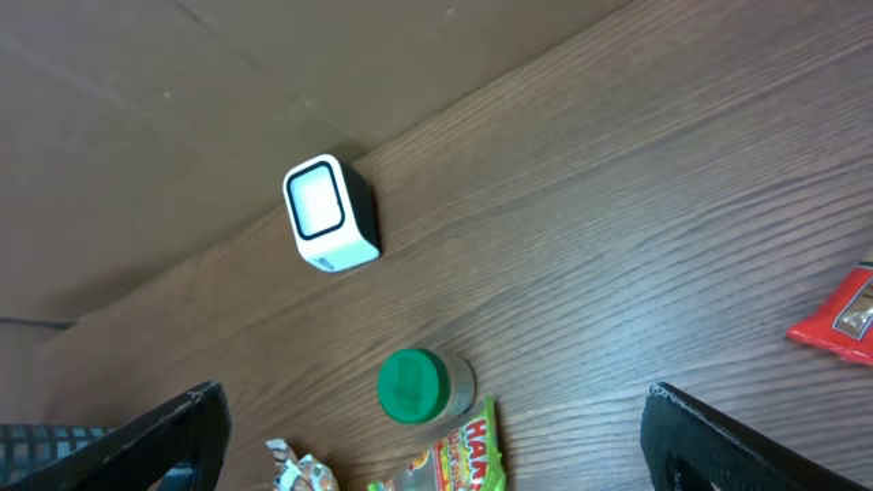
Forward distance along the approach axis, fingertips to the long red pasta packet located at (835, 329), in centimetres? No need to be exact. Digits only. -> 19
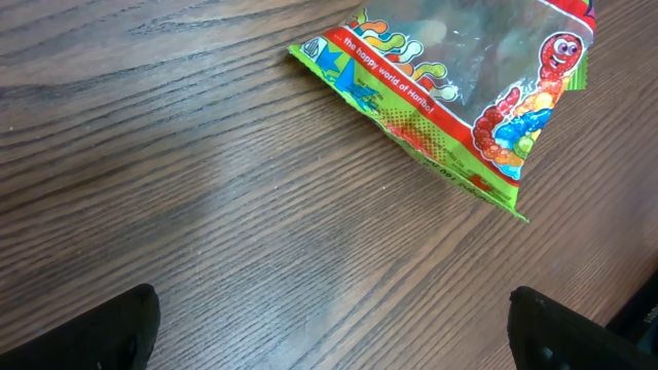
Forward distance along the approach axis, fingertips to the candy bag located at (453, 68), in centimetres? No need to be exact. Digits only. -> 9
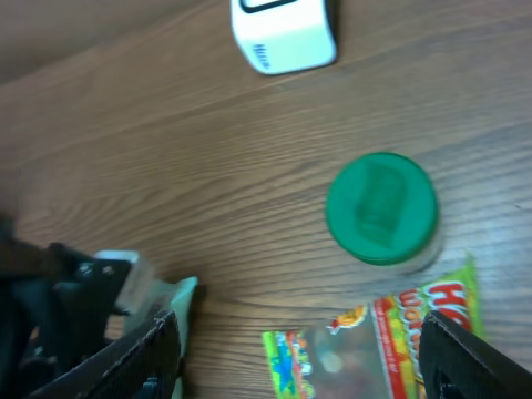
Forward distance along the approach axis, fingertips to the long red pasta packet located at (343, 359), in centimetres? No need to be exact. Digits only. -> 10
